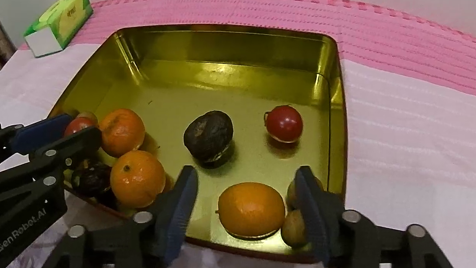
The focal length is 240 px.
Question: A tool is carried from the dark round fruit at x=92, y=179 straight over to the dark wrinkled fruit at x=209, y=136. Does it head right or left in the picture?
Answer: Right.

Question: If someone looked at this image through the back of the sheet, on which side of the dark wrinkled fruit at x=209, y=136 would they see the dark round fruit at x=92, y=179, right or left?
Answer: Right.

Question: If a waterline drawn on the image rose steadily from its bottom edge, which of the dark round fruit at x=92, y=179 or the dark wrinkled fruit at x=209, y=136 would it reach first?
Answer: The dark round fruit.

